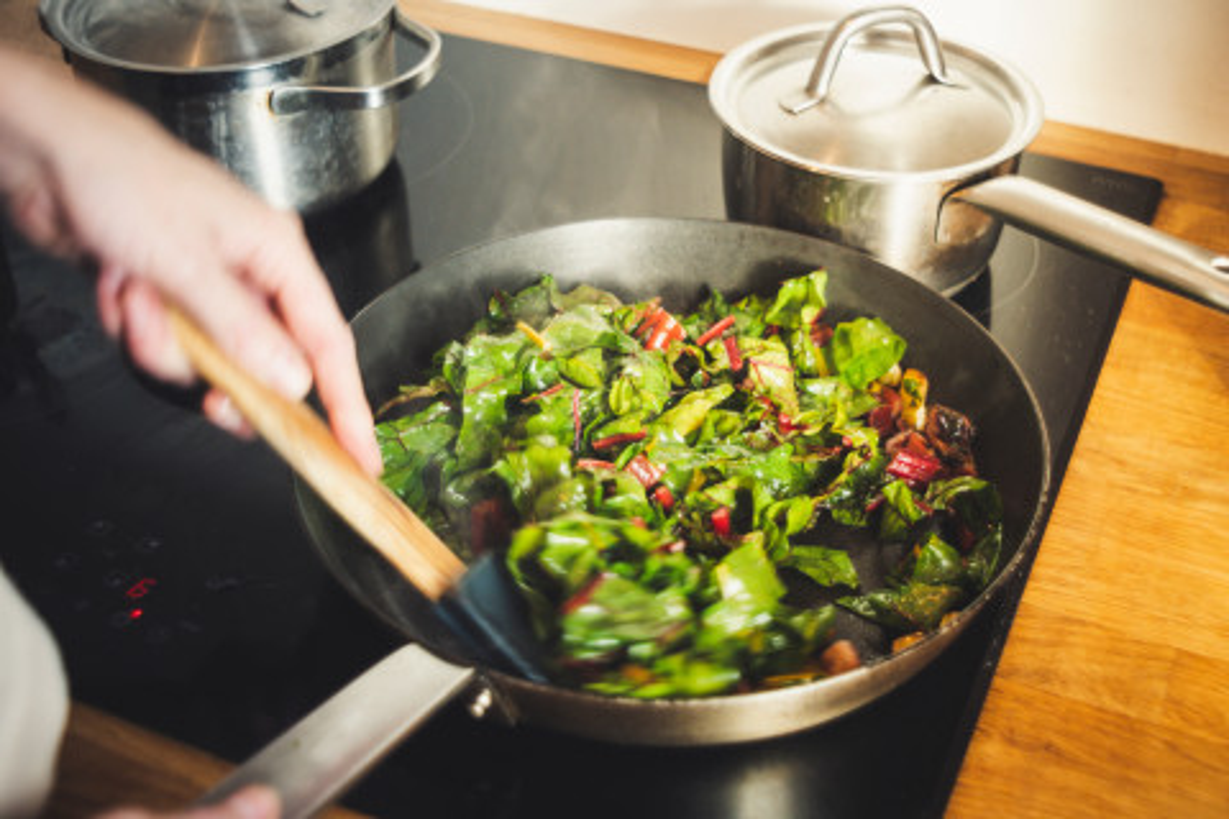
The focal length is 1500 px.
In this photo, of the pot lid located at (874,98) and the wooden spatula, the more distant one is the pot lid.
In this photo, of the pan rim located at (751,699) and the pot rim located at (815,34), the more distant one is the pot rim.
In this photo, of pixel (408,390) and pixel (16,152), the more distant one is pixel (408,390).
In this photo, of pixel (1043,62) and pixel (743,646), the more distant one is pixel (1043,62).
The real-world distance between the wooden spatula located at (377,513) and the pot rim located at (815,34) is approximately 39 cm.
